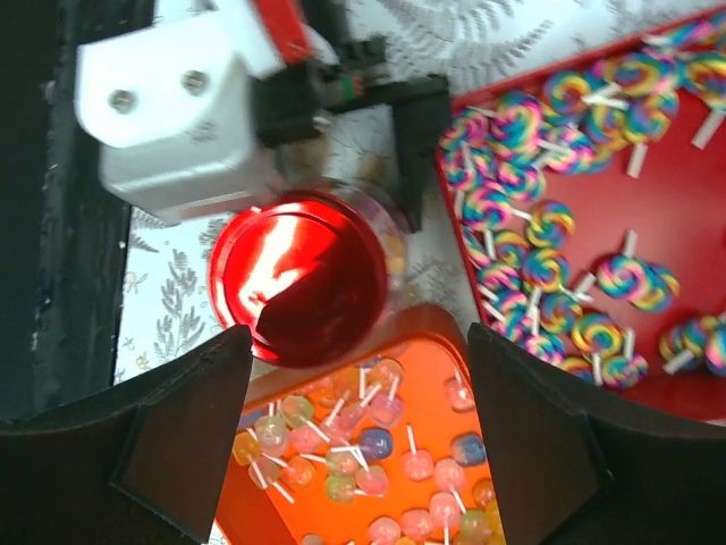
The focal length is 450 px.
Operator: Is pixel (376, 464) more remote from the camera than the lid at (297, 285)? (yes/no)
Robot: yes
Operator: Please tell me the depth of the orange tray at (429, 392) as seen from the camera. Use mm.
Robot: roughly 292 millimetres
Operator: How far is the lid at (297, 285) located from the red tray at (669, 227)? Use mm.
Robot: roughly 217 millimetres
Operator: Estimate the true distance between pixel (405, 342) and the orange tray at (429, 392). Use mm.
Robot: roughly 78 millimetres
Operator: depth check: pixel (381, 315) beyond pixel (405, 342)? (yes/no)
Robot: no
